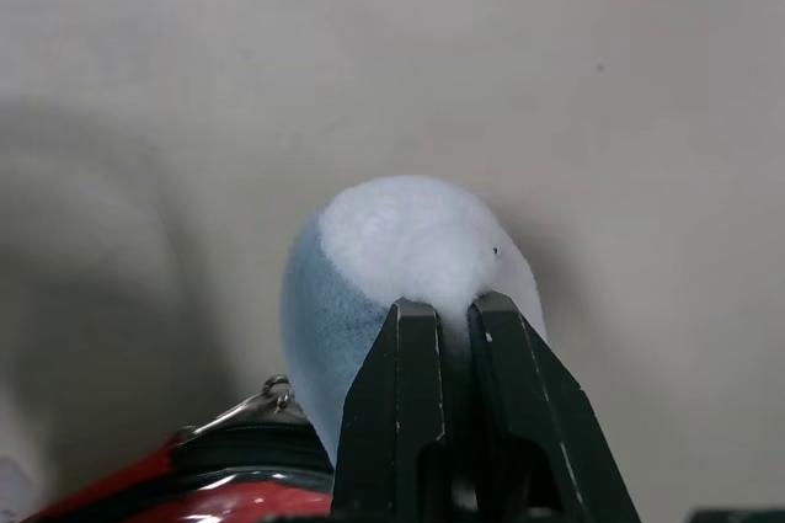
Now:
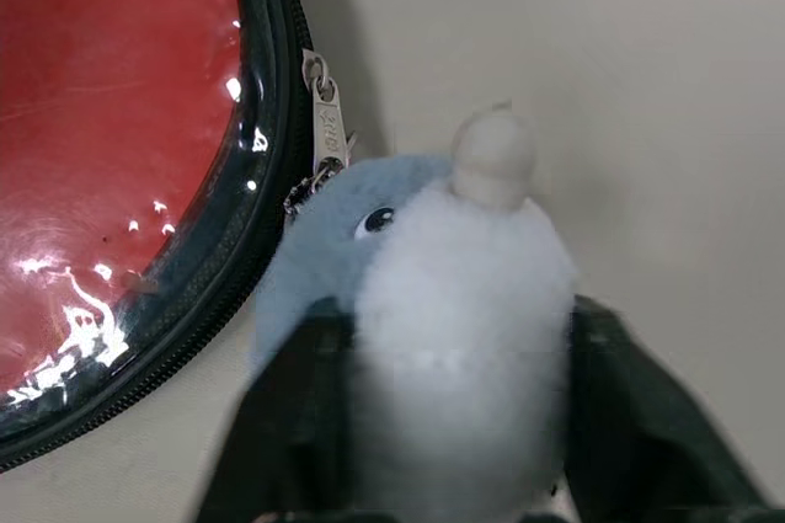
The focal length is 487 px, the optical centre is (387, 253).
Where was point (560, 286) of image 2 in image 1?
moved
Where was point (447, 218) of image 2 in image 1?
moved
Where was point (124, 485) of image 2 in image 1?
out of view
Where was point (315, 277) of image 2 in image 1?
moved
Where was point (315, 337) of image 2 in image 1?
on the gripper
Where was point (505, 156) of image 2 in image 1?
moved
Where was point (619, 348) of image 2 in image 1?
on the gripper
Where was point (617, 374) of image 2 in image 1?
on the gripper
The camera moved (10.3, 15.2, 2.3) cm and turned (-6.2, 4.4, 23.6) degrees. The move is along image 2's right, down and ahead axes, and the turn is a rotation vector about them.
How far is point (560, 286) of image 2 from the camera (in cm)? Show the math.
Match in image 1: it moved, so can't triangulate
Estimated depth ≈ 7.8 cm
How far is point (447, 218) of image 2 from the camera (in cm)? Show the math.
Match in image 1: it moved, so can't triangulate
Estimated depth ≈ 7.6 cm
